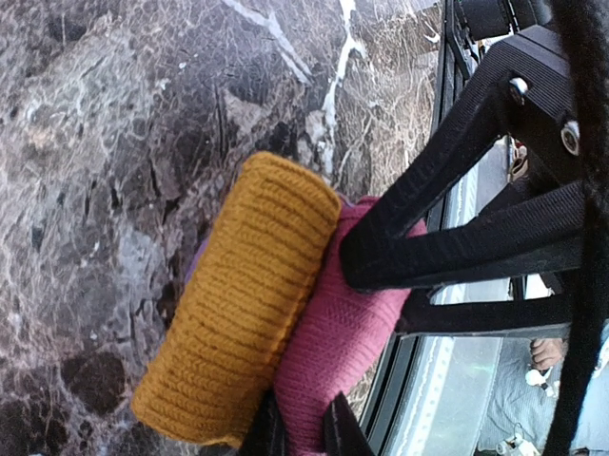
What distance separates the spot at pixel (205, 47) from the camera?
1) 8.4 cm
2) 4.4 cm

1) 8.4 cm

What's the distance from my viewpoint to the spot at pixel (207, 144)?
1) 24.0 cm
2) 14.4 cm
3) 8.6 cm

3) 8.6 cm

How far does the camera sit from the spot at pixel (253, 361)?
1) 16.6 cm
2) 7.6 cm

2) 7.6 cm

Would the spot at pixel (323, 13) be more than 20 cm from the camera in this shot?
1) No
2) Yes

1) No

